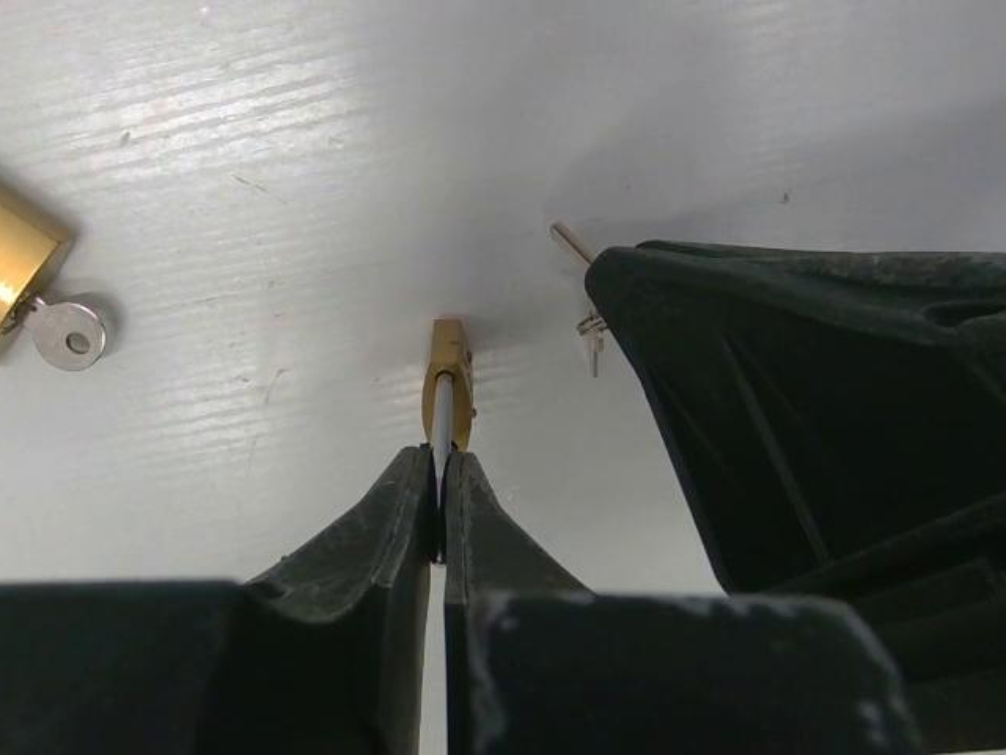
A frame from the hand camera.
Q: The small silver key @ (66, 326) width?
A: 2.1 centimeters
Q: From the camera, how far is the small silver key @ (66, 326)?
A: 17.9 centimeters
